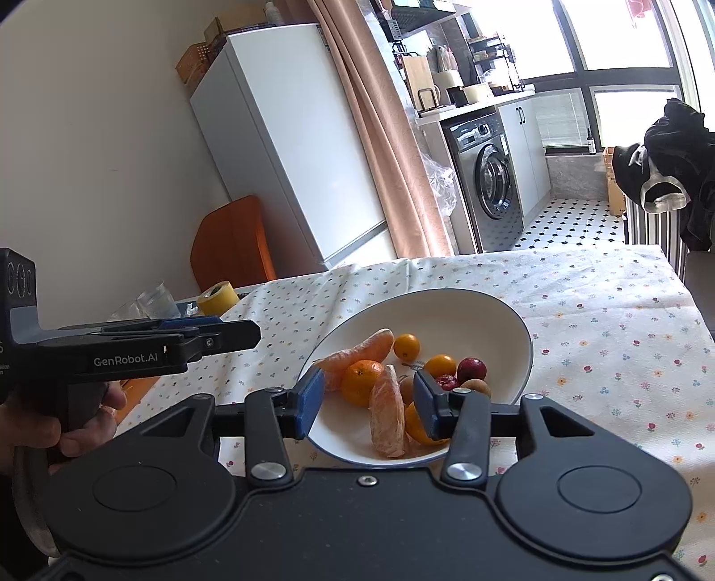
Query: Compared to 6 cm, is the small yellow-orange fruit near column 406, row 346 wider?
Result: No
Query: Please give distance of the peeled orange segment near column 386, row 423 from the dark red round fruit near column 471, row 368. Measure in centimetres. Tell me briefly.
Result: About 8.1 cm, straight-line.
